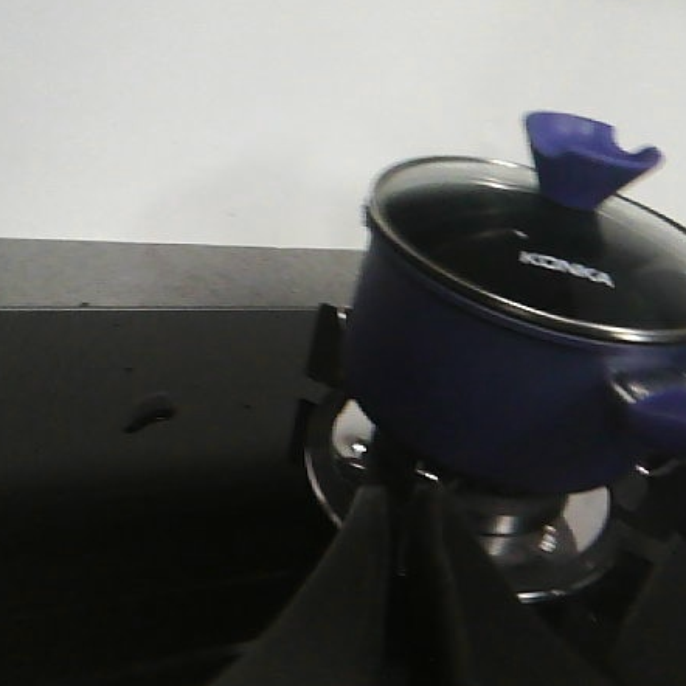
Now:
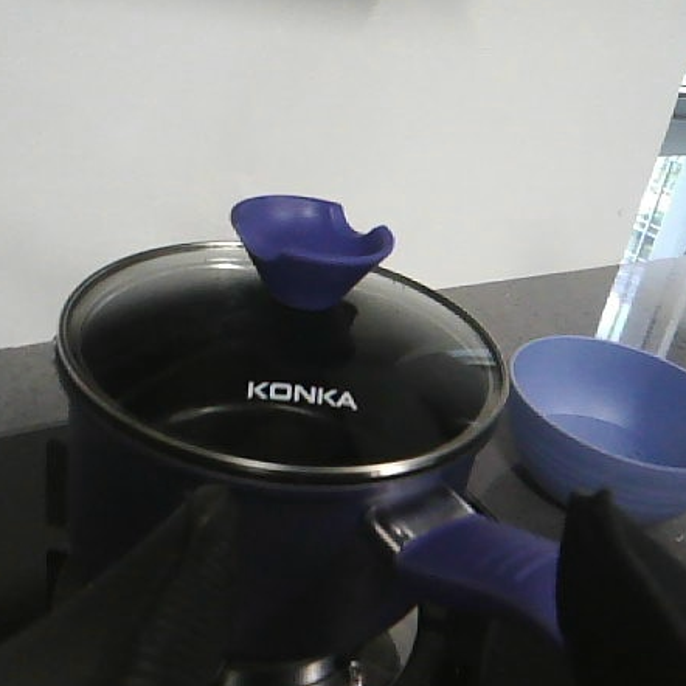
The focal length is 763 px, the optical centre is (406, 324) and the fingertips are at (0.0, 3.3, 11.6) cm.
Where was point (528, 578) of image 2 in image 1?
out of view
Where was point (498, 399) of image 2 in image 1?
out of view
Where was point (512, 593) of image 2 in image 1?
out of view
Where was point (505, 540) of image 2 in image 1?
out of view
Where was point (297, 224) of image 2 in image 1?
[574, 137]
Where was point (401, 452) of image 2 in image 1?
[645, 326]
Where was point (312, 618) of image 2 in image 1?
[539, 455]
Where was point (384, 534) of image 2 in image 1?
[619, 390]
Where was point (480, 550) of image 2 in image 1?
out of view
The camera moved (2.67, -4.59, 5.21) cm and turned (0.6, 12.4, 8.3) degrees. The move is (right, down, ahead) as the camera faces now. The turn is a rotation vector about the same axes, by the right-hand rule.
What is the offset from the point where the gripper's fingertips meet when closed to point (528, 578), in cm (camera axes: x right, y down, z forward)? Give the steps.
Same point in image 1: out of view, so can't triangulate
Depth by eye ≈ 20.4 cm
Right of the camera = (x - centre x) * depth / focal length = (528 - 406) * 20.4 / 763 = 3.3 cm
Down from the camera = (y - centre y) * depth / focal length = (578 - 324) * 20.4 / 763 = 6.8 cm
Offset = (right, down, depth) - fingertips = (3.3, 6.8, 20.4) - (0.0, 3.3, 11.6) = (3.3, 3.5, 8.8) cm
Between the fingers? no
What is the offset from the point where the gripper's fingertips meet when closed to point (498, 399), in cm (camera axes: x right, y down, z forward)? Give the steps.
Same point in image 1: out of view, so can't triangulate
Depth by eye ≈ 29.0 cm
Right of the camera = (x - centre x) * depth / focal length = (498 - 406) * 29.0 / 763 = 3.5 cm
Down from the camera = (y - centre y) * depth / focal length = (399 - 324) * 29.0 / 763 = 2.9 cm
Offset = (right, down, depth) - fingertips = (3.5, 2.9, 29.0) - (0.0, 3.3, 11.6) = (3.5, -0.4, 17.4) cm
Between the fingers? no
